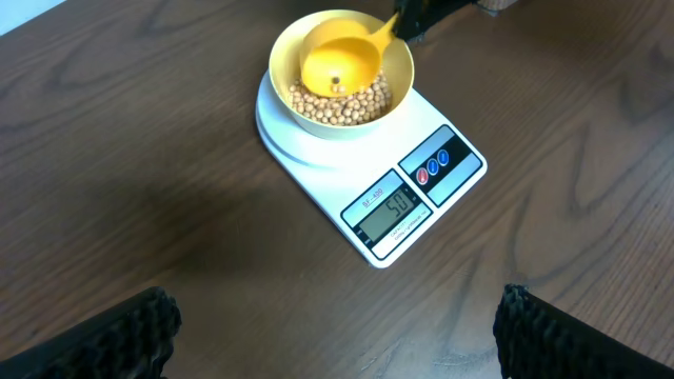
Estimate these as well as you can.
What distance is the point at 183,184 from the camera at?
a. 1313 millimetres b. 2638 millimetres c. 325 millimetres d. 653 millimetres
c

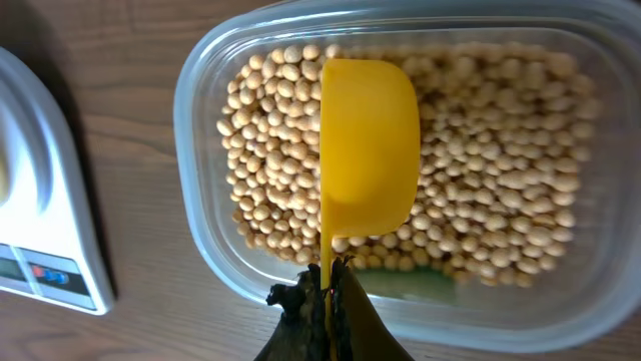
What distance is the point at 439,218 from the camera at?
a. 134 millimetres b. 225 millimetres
a

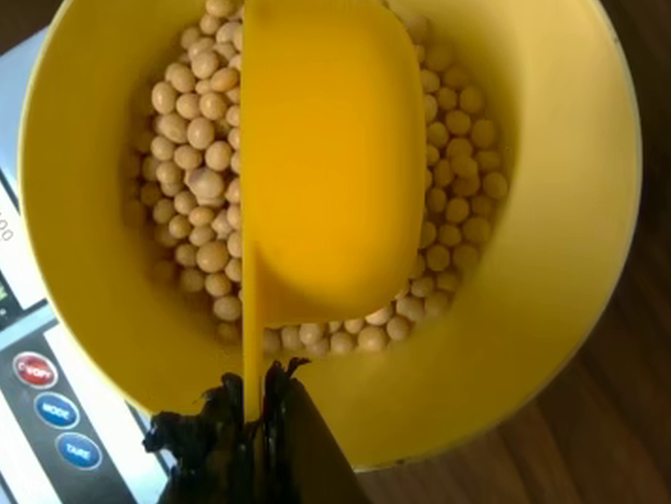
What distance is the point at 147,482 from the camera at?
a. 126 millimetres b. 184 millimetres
b

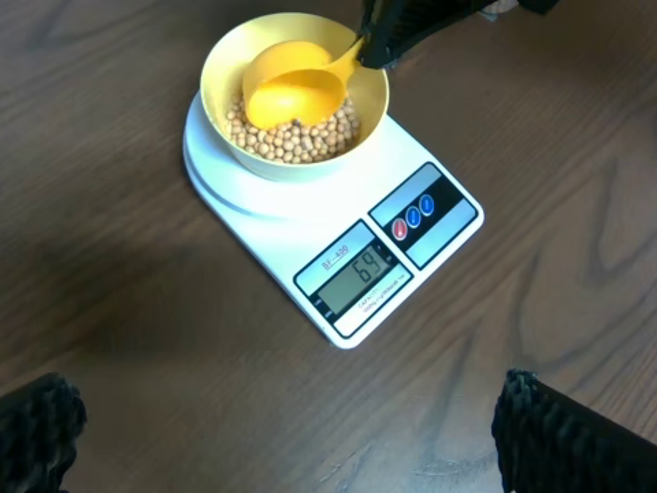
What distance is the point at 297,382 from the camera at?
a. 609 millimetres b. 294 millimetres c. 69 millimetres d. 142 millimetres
b

